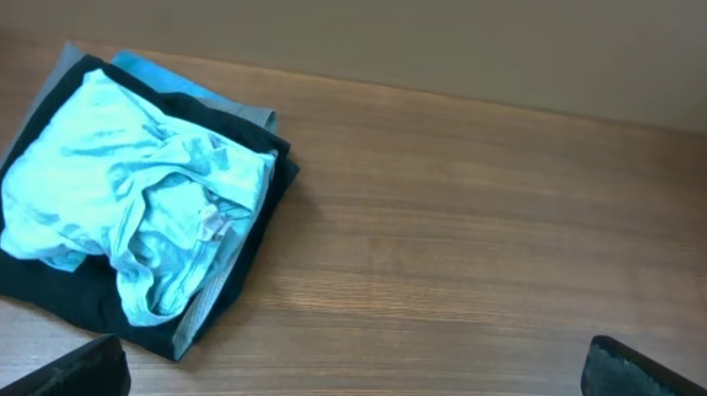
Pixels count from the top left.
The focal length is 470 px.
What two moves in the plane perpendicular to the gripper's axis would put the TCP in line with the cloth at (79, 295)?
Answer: Left by 25.3 cm, down by 19.6 cm.
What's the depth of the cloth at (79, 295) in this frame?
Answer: 42.2 cm.
